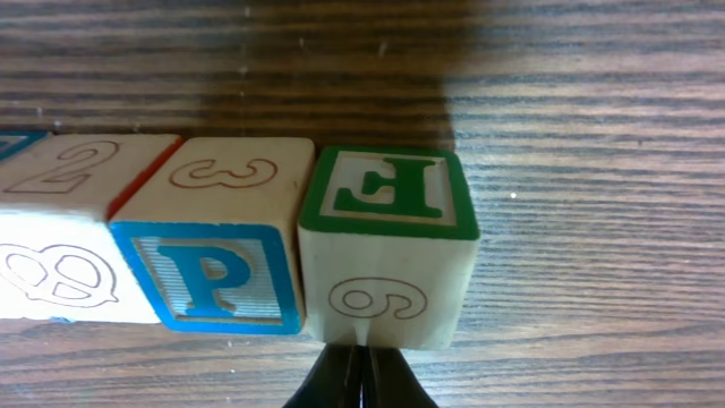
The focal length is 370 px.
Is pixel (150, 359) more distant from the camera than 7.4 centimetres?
Yes
